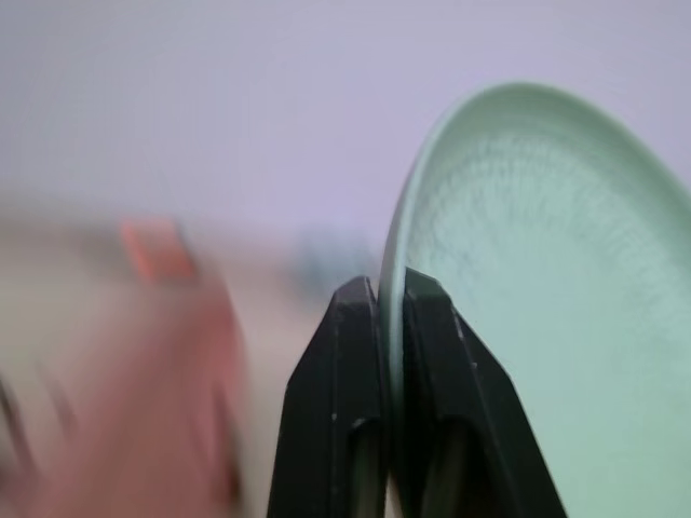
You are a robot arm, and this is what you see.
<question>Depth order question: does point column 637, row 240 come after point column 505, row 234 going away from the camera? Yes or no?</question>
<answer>Yes</answer>
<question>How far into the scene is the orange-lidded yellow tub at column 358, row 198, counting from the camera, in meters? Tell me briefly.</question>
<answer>I can't spot any orange-lidded yellow tub.</answer>
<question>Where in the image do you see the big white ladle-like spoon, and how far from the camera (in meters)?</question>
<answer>I can't answer that: there isn't a big white ladle-like spoon in the photo.</answer>
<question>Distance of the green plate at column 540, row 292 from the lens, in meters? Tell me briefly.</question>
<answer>From the lens, the green plate at column 540, row 292 is about 0.142 metres away.</answer>
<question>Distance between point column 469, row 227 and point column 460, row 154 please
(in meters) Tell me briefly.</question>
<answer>The distance of point column 469, row 227 from point column 460, row 154 is about 0.023 metres.</answer>
